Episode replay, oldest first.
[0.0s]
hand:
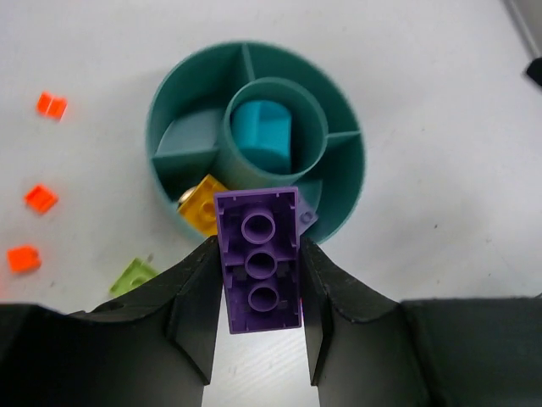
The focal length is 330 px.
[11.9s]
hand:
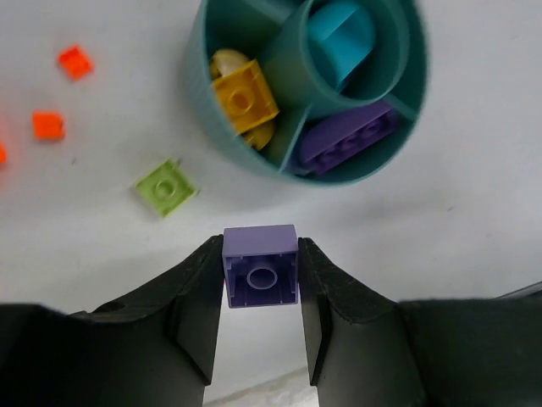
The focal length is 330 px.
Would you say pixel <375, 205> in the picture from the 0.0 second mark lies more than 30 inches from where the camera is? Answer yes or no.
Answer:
no
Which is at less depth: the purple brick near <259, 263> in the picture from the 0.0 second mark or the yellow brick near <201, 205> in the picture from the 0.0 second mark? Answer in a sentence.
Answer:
Of the purple brick near <259, 263> in the picture from the 0.0 second mark and the yellow brick near <201, 205> in the picture from the 0.0 second mark, the camera is closer to the purple brick.
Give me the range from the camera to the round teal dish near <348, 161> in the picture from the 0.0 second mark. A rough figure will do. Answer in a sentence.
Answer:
The distance from the camera to the round teal dish near <348, 161> in the picture from the 0.0 second mark is 10 inches.
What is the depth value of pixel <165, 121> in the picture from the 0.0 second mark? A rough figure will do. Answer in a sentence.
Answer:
The range from the camera to pixel <165, 121> in the picture from the 0.0 second mark is 10 inches.
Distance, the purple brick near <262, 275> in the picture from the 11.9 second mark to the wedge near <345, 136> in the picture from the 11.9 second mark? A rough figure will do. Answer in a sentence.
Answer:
The direct distance between the purple brick near <262, 275> in the picture from the 11.9 second mark and the wedge near <345, 136> in the picture from the 11.9 second mark works out to 4 inches.
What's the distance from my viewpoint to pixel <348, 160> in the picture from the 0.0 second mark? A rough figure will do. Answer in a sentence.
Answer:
The distance between the lens and pixel <348, 160> in the picture from the 0.0 second mark is 10 inches.
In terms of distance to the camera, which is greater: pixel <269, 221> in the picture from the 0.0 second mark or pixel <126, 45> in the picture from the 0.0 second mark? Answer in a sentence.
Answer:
Between pixel <126, 45> in the picture from the 0.0 second mark and pixel <269, 221> in the picture from the 0.0 second mark, the one that lies farther from the camera is pixel <126, 45> in the picture from the 0.0 second mark.
